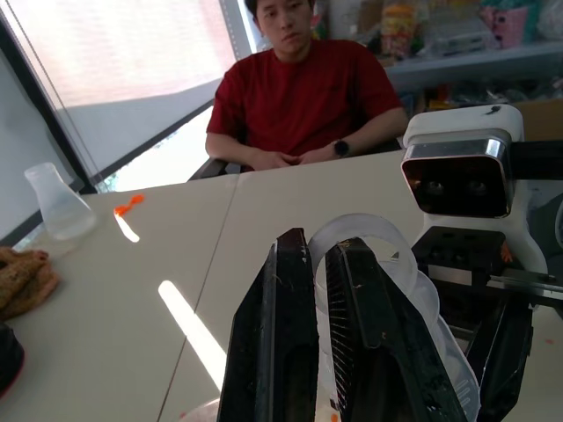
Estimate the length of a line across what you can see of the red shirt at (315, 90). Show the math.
Actual span ≈ 56.7 cm
Edges: (207, 128), (382, 68)
Span in pixels = √((382 − 207)² + (128 − 68)²) = 185 px
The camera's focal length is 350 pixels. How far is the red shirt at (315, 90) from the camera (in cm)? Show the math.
Distance = focal length × actual span / span in pixels = 350 × 56.7 / 185 = 107.3 cm
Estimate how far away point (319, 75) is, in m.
1.026
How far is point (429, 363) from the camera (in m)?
0.061
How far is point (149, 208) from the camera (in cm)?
67.1
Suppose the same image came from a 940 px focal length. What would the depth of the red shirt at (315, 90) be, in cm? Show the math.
Distance = focal length × actual span / span in pixels = 940 × 56.7 / 185 = 288.1 cm
